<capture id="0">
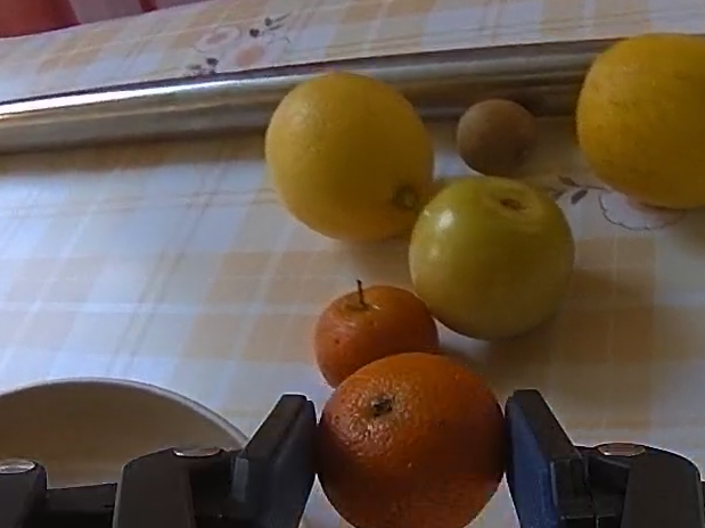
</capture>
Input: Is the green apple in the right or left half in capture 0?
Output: Right.
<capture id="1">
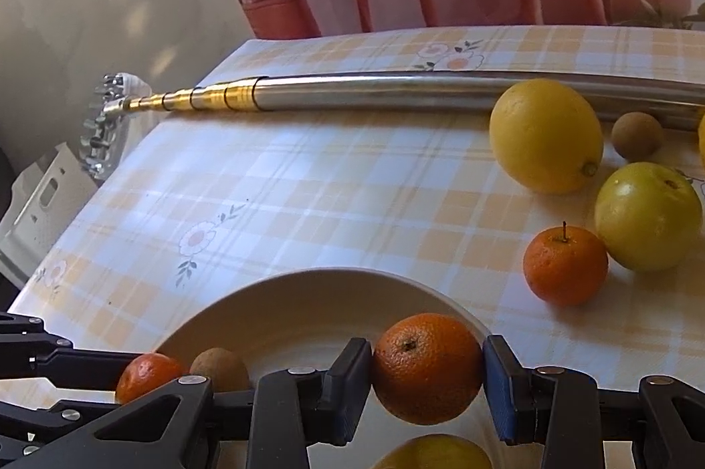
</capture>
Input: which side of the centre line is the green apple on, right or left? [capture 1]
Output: Right.
